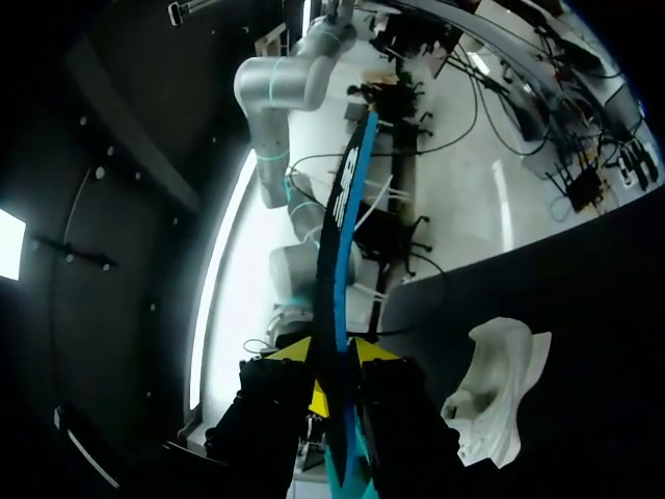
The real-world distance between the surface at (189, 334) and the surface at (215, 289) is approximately 0.84 m.
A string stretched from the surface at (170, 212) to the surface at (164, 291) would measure 1.18 m.
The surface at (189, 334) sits 2.41 m from the camera.
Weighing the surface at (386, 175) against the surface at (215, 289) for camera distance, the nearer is the surface at (215, 289).
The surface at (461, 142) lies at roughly 1.66 m from the camera.
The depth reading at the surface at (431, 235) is 2.10 m.
